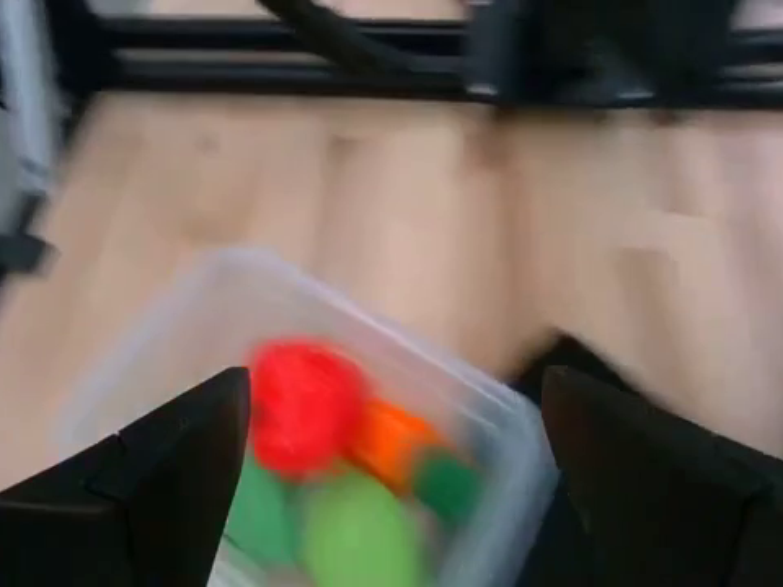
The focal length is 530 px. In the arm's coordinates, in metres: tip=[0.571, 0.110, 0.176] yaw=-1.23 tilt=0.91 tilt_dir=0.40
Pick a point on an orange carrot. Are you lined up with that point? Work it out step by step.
Orange carrot: pixel (392, 439)
Spot straight below the gripper: (401, 505)
Error right in the picture ≈ -0.003 m
Error up in the picture ≈ 0.027 m
Picture right, in the arm's axes = (cos(yaw), sin(yaw)) = (cos(-1.23), sin(-1.23)) = (0.334, -0.942)
Picture up, in the arm's axes = (-sin(yaw), cos(yaw)) = (0.942, 0.334)
Move = error right * picture right + error up * picture up = -0.003 * (0.334, -0.942) + 0.027 * (0.942, 0.334) = (0.024, 0.012) m
Goal = tip + move = (0.571, 0.110) + (0.024, 0.012) = (0.595, 0.122) m
Distance to move = sqrt(0.024^2 + 0.012^2) = 0.027 m
Lined up (within 0.02 m)? 0.027 >= 0.02, so no
